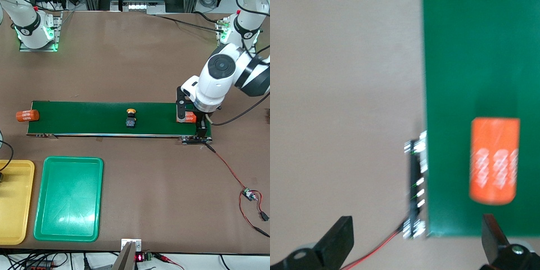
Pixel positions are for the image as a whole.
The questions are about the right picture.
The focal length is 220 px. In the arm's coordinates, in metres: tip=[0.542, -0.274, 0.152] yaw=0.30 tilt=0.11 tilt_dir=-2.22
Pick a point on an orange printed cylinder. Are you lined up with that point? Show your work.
Orange printed cylinder: at (494, 167)
Spot straight below the gripper: (430, 179)
Gap right in the image ~ 0.066 m
Gap up in the image ~ 0.026 m
Image right, in the arm's axes = (cos(yaw), sin(yaw)) = (cos(0.30), sin(0.30)) = (0.955, 0.296)
Image up, in the arm's axes = (-sin(yaw), cos(yaw)) = (-0.296, 0.955)
Move = gap right * image right + gap up * image up = 0.066 * (0.955, 0.296) + 0.026 * (-0.296, 0.955) = (0.055, 0.044) m
Target = tip + move = (0.542, -0.274) + (0.055, 0.044) = (0.597, -0.230) m
Distance to move = sqrt(0.055**2 + 0.044**2) = 0.070 m
Lined up (within 0.02 m)? 0.070 >= 0.02, so no
